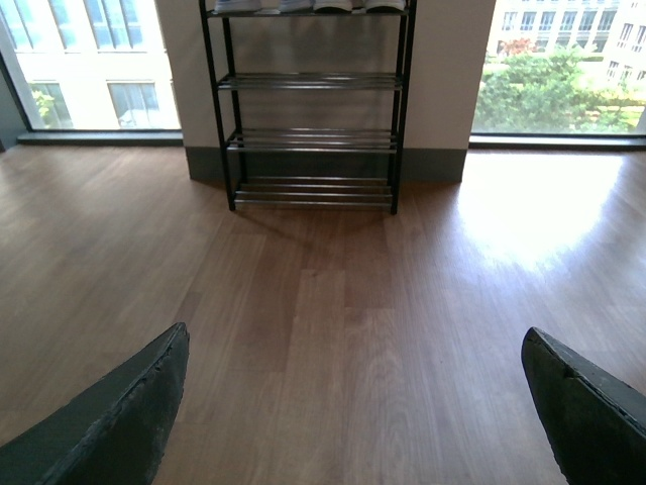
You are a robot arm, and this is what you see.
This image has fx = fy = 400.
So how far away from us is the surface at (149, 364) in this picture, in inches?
3.2 inches
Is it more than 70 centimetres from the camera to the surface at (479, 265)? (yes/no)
yes
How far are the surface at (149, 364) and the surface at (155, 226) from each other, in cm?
116.8 centimetres
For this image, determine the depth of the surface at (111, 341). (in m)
0.788 metres
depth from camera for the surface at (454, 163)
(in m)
1.330 metres
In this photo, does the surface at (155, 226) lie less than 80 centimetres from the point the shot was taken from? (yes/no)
no
